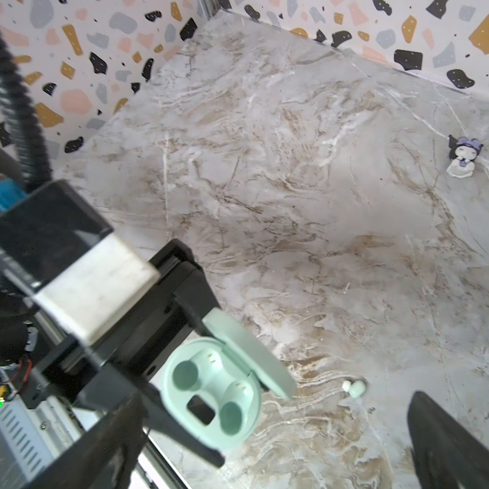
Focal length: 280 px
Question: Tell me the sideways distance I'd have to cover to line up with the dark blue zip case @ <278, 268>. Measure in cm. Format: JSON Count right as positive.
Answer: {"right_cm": null}

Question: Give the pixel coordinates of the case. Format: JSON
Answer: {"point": [211, 390]}

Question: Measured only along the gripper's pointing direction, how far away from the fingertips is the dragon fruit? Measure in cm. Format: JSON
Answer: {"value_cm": null}

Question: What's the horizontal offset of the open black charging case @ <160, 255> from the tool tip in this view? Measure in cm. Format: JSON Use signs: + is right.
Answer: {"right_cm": null}

